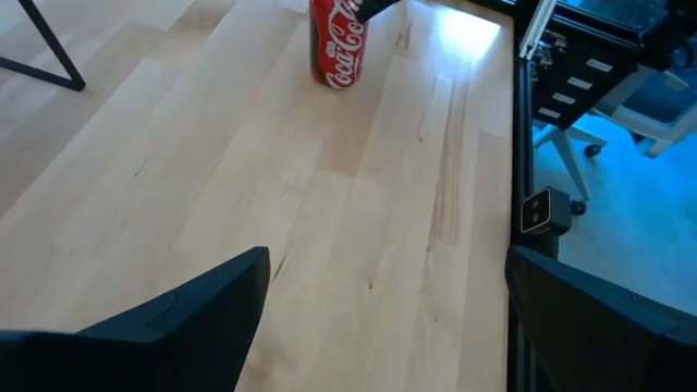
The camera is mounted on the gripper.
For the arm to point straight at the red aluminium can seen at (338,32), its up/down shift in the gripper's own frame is 3.8 inches up.
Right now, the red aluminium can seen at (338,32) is 13.8 inches from the gripper tips.
